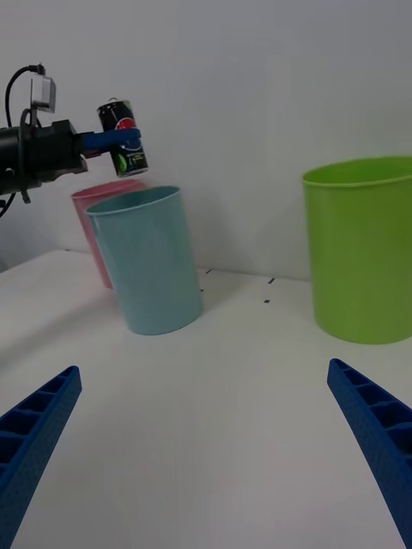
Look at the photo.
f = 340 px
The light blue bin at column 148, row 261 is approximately 139 mm in width.
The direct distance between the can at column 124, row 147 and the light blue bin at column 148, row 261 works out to 164 mm.
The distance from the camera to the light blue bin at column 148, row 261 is 515 mm.
